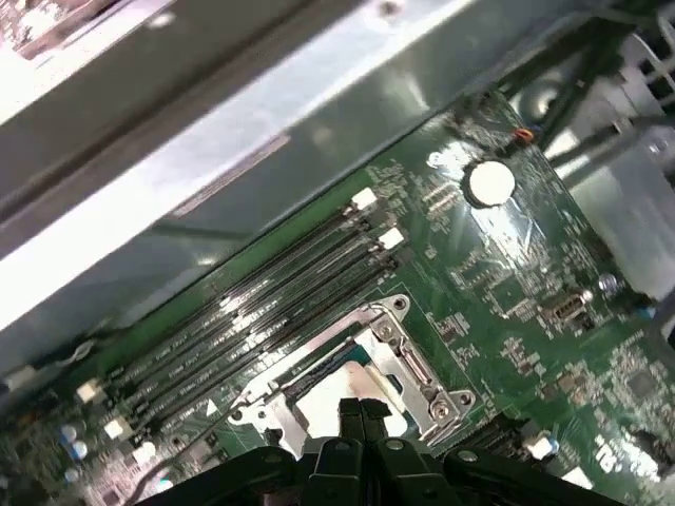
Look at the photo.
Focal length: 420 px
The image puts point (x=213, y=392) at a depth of 20.0 centimeters.
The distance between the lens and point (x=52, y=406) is 20.0 centimeters.
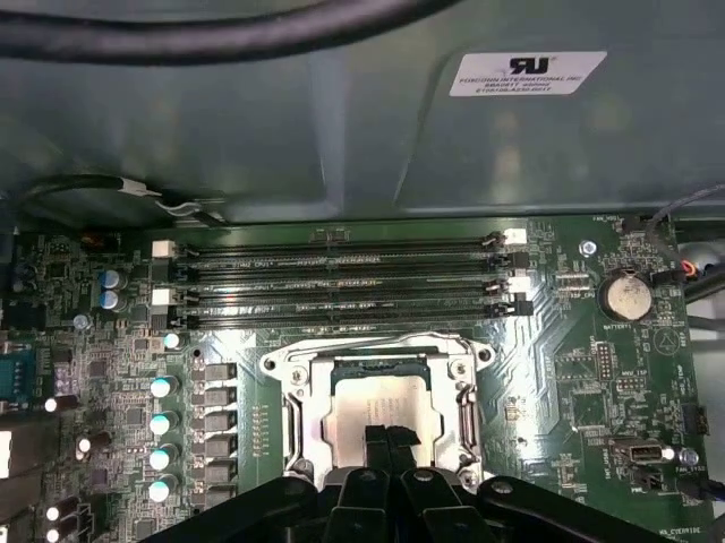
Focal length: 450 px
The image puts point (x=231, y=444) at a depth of 18.9 centimeters.
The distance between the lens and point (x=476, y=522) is 9.1 centimeters.
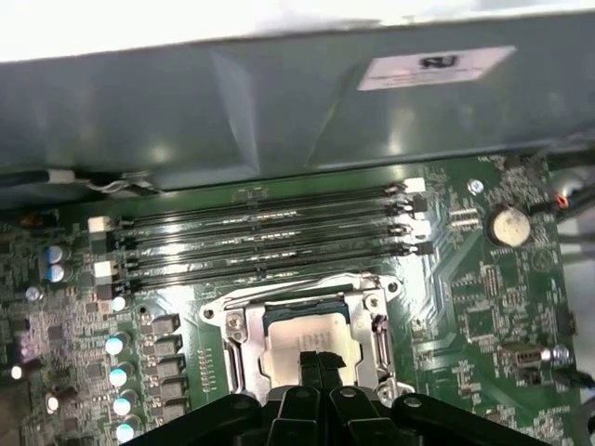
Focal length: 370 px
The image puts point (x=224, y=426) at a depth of 9.8 centimeters.
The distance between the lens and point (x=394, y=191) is 18.5 centimeters.
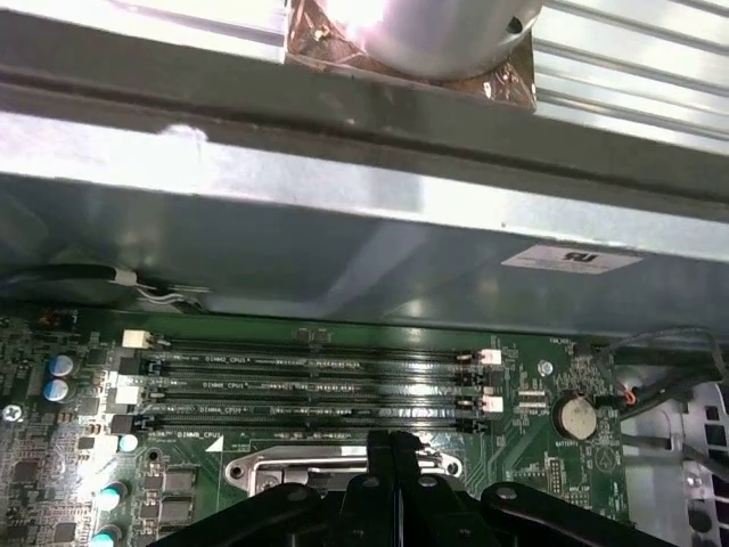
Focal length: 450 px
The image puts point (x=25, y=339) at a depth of 17.3 centimeters.
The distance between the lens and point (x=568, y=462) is 22.0 centimeters.
